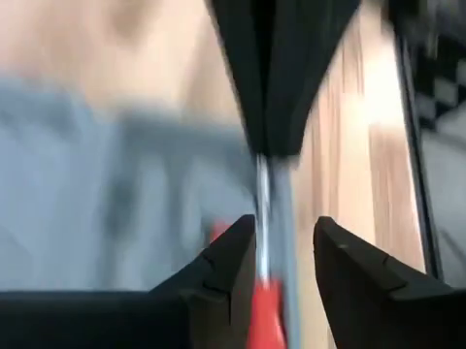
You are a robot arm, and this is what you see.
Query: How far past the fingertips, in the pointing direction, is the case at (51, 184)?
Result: around 0.053 m
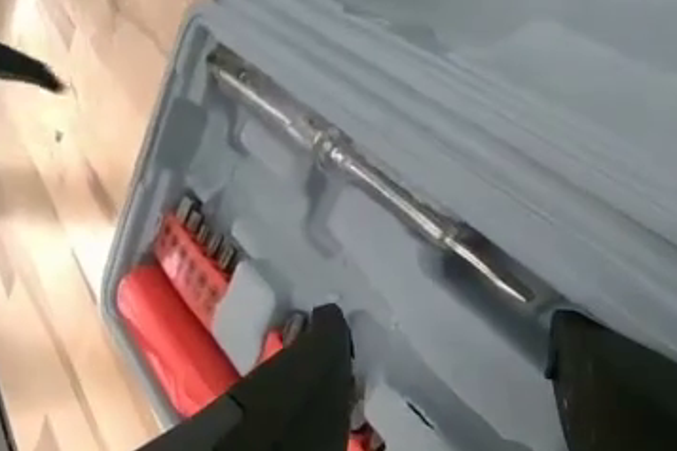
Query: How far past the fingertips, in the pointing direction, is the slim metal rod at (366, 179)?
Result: around 0.041 m
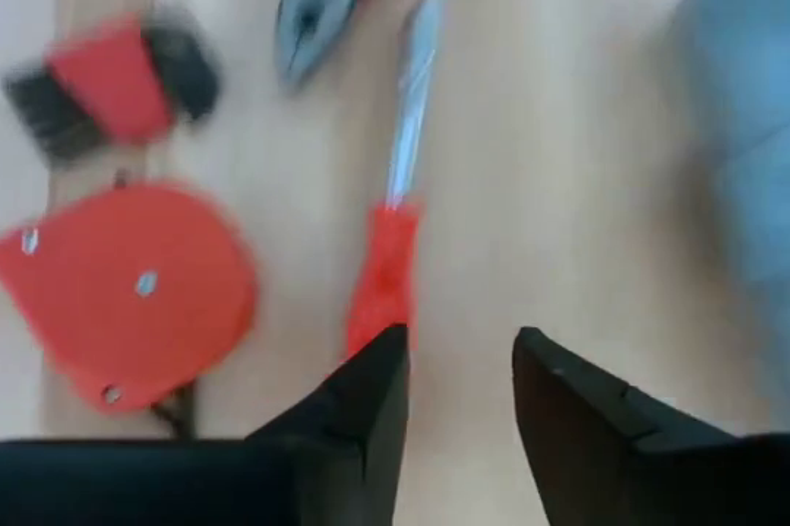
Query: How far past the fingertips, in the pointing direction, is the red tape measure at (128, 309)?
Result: around 0.019 m
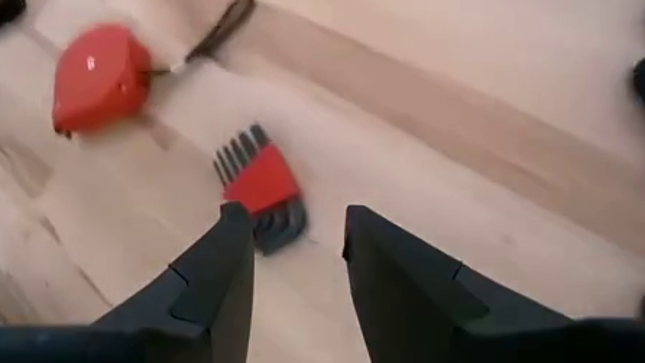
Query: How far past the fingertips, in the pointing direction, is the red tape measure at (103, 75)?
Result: around 0.169 m
